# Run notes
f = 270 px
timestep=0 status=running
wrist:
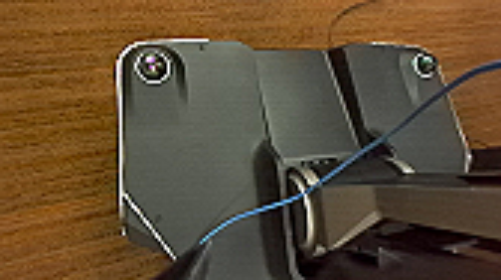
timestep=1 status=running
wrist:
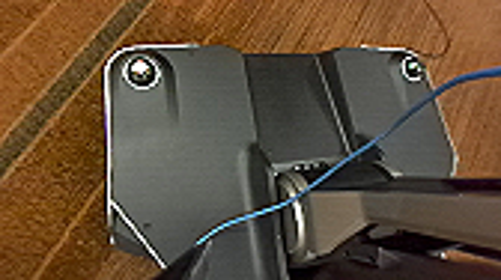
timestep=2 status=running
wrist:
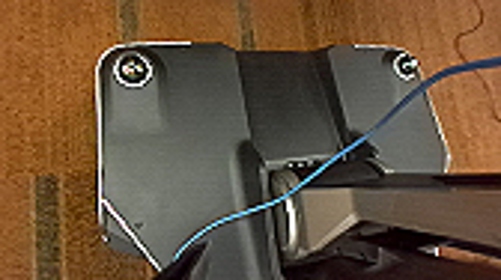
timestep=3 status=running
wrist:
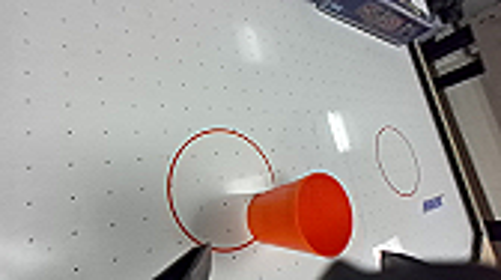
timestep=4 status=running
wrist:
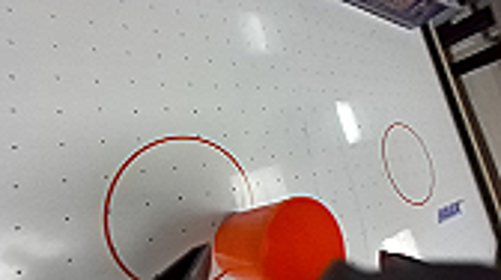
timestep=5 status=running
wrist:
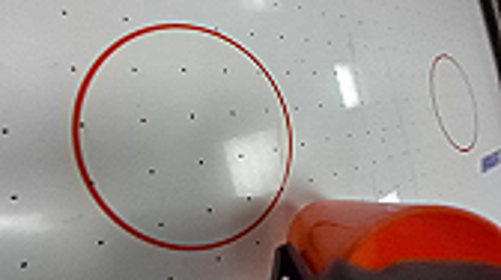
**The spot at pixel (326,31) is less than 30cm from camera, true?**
Yep.

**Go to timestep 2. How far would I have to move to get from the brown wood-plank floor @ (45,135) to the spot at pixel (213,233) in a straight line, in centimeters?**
49.1cm.

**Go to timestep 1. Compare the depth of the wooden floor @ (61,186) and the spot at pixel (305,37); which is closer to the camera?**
The wooden floor @ (61,186).

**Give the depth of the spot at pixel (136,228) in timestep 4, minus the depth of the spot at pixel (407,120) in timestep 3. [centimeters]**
-34.6cm.

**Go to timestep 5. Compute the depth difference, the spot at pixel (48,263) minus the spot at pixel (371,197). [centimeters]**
-12.4cm.

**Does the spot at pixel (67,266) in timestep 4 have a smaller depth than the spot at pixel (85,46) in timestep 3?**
Yep.

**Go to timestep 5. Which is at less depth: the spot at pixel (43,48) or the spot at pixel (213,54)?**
The spot at pixel (43,48).

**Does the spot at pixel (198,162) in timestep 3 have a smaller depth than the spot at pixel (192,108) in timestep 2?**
Yep.

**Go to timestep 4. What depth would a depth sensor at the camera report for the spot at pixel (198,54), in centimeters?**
27.3cm.

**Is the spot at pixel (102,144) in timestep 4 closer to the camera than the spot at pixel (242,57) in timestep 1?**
Yep.

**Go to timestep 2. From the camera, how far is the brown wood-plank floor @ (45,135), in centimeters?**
61.9cm.

